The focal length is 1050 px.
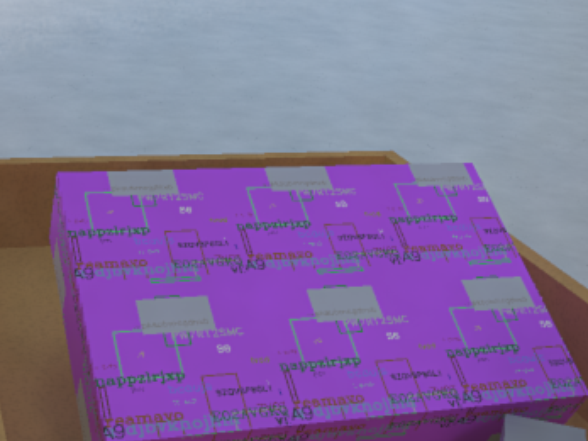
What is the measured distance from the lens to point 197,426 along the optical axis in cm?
52.4

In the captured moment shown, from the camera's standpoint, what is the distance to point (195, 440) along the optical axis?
0.524 metres

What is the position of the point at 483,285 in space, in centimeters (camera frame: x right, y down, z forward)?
(11.4, 4.0, 64.1)

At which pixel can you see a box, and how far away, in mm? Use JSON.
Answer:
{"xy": [295, 323], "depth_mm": 585}

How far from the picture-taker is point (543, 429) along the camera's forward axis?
580mm

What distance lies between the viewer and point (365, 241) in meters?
0.641

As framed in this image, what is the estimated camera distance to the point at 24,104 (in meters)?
1.254

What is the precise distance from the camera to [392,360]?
1.918 feet

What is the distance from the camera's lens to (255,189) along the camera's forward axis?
647mm

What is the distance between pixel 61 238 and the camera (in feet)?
1.990

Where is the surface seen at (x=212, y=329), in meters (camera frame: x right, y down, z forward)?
(-0.044, 0.059, 0.567)
